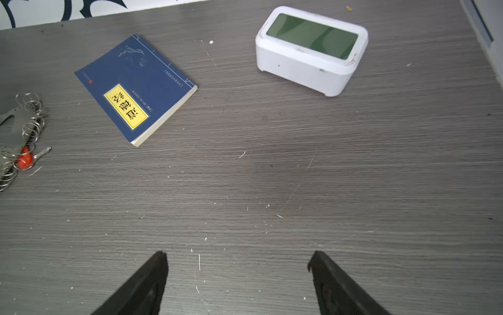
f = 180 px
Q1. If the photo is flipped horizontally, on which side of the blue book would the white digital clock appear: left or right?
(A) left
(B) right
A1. (A)

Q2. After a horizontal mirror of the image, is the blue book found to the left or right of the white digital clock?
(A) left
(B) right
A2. (B)

